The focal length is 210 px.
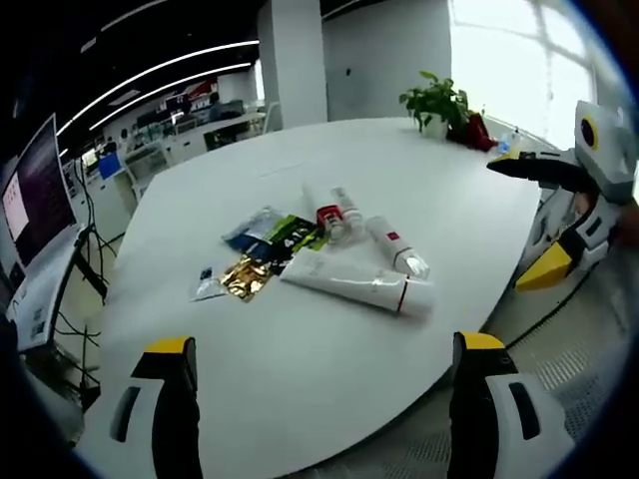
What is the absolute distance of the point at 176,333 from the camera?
206 millimetres

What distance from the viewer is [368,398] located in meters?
0.153

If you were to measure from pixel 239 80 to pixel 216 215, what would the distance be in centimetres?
554.5

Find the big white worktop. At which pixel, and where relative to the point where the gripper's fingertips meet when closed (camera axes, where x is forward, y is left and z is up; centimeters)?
[329,339], offset (8.2, -1.0, -5.7)

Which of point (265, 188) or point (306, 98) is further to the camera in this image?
point (306, 98)

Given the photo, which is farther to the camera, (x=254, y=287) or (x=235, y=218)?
(x=235, y=218)

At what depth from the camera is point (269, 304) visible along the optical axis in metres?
0.244

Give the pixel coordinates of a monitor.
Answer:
(25,195)

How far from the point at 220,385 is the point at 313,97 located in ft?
10.705

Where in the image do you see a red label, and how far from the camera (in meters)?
(392, 238), 0.278 meters

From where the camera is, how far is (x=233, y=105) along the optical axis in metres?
2.688

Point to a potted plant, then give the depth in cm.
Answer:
[434, 100], 71.2 cm

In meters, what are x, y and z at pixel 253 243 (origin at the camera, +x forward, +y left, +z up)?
(0.330, 0.114, -0.008)

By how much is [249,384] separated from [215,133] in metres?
3.572

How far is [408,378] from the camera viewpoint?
16.2 cm

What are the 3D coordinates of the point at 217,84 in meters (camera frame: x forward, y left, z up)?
(3.457, 2.476, 3.620)

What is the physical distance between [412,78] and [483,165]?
2254mm

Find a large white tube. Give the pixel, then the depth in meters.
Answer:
(349, 284), 0.236 meters

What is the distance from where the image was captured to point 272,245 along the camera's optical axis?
0.323 metres

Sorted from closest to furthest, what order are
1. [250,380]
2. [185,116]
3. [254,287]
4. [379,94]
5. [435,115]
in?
[250,380]
[254,287]
[435,115]
[379,94]
[185,116]

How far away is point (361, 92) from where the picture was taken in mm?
2637

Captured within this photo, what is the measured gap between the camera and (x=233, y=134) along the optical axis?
9.616 feet
